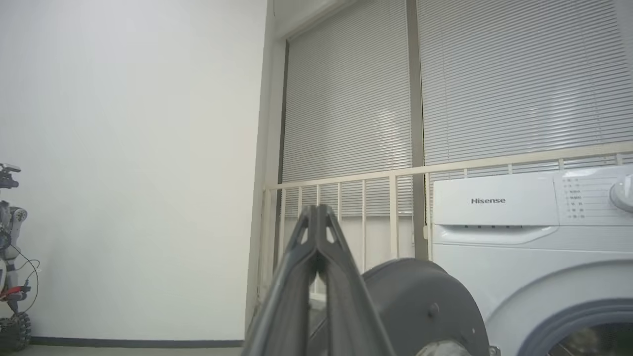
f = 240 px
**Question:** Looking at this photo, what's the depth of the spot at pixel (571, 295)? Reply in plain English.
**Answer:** Looking through the camera, the spot at pixel (571, 295) is about 14.9in away.

